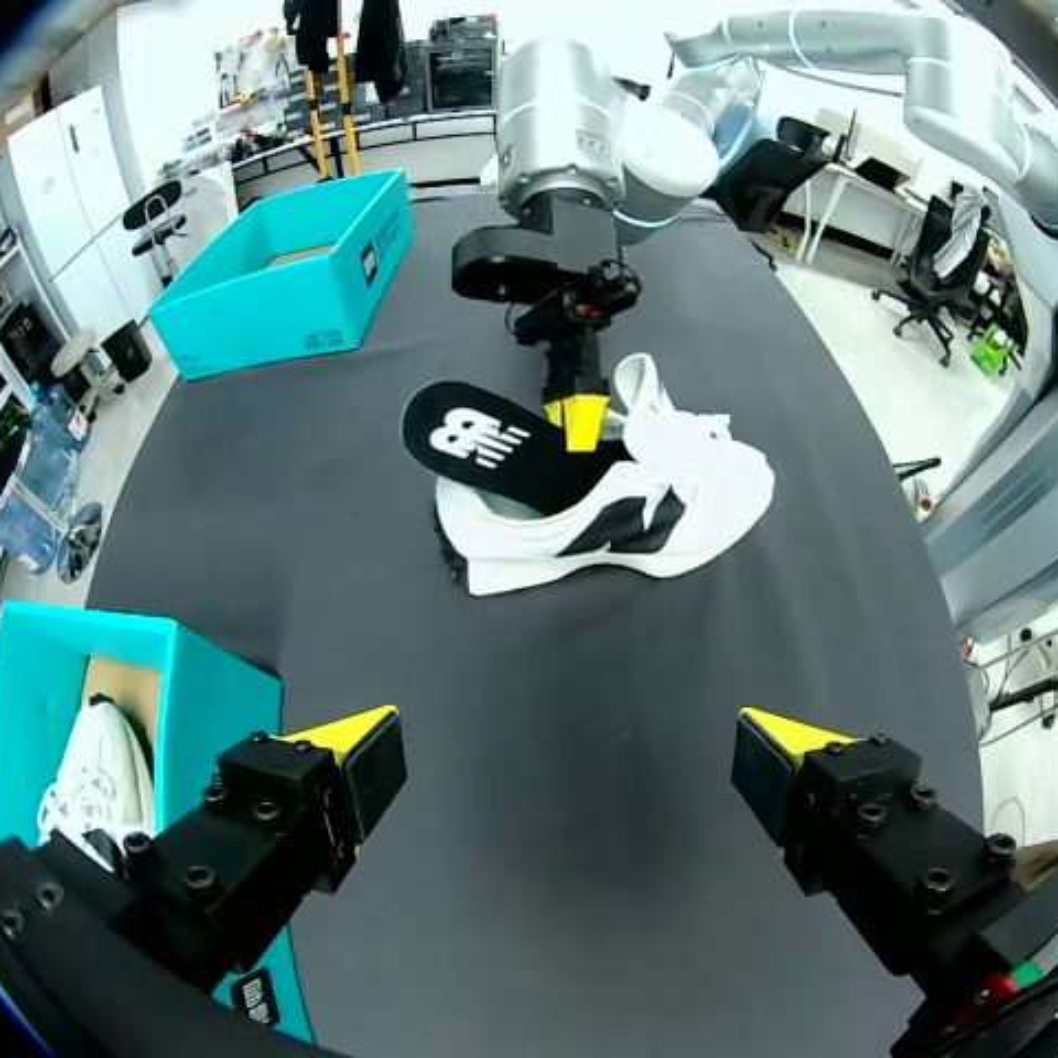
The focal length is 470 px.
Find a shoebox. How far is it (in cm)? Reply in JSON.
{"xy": [289, 285], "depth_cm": 39.7}
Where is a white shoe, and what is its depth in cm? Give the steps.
Location: (691, 490)
Edges: (468, 589), (727, 421)
Apparent size = sqrt((727 - 468)^2 + (589 - 421)^2) = 309 px
Physical size ≈ 25.3 cm
Depth = focal length * physical size / apparent size = 470 * 25.3 / 309 = 38.5 cm
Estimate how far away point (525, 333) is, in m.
0.332
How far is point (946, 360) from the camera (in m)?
2.037
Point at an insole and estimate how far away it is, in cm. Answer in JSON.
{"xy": [466, 430], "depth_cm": 27.6}
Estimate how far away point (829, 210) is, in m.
2.071
